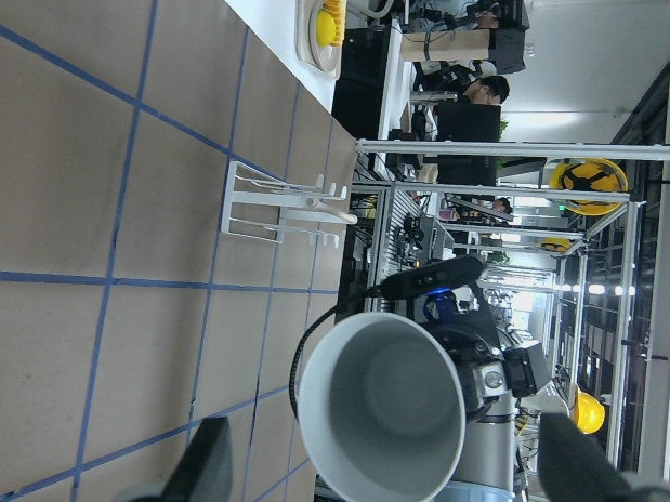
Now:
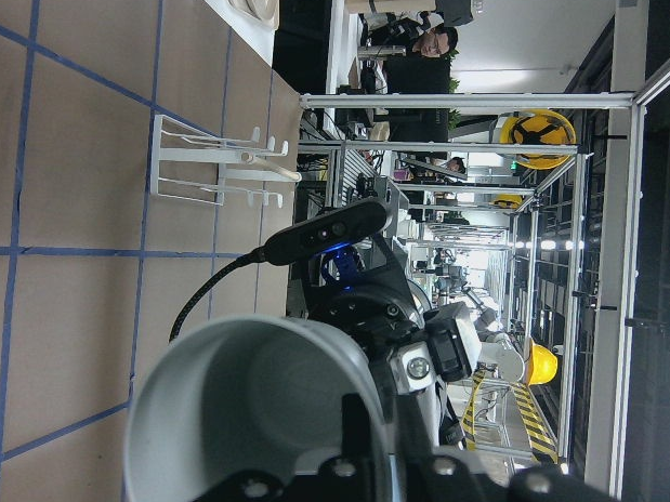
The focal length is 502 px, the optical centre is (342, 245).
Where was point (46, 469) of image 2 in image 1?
[116, 481]
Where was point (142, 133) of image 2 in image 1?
[218, 178]
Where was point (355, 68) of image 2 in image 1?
[407, 112]
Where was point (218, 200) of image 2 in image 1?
[277, 238]
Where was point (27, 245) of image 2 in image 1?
[119, 276]
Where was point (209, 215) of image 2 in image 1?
[269, 252]
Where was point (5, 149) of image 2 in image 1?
[110, 193]
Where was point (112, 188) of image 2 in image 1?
[190, 227]
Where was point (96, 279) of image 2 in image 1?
[171, 309]
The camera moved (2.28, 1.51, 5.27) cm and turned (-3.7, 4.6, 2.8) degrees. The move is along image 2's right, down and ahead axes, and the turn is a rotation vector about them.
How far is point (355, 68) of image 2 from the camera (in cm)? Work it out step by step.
Match in image 1: (407, 112)
Lens distortion: small
Without the rotation = (407, 112) rotated by (3.7, -4.6, -2.8) degrees = (360, 76)
Disparity in y = 76 - 68 = 8 px, too small to triangulate
Depth by eye ≈ 249.4 cm
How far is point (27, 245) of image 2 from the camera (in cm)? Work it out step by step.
Match in image 1: (119, 276)
Lens distortion: small
Without the rotation = (119, 276) rotated by (3.7, -4.6, -2.8) degrees = (71, 256)
Disparity in x = 71 - 27 = 44 px
Pixels from centre = 71 - 342 = -271 px
Depth = (focal length * move right - pixels from centre * move ahead) / disparity = (502 * 2.28 - (-271) * 5.27) / 44 = (1144.56 - (-1428.17)) / 44 = 2572.73 / 44 = 58.5 cm
